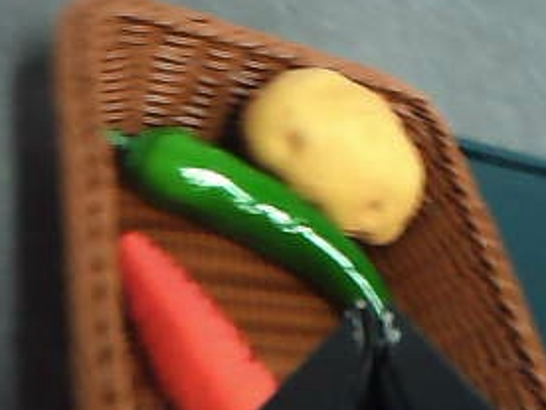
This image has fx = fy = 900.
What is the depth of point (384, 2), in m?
0.626
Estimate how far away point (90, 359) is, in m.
0.250
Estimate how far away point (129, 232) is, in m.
0.329
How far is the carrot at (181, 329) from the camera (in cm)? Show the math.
Physical size: about 2.8 cm
Endpoints: (147, 355), (216, 305)
Size in pixels = sqrt((216 - 147)^2 + (355 - 305)^2) = 85 px
Depth = focal length * physical size / size in pixels = 900 * 2.8 / 85 = 29.6 cm
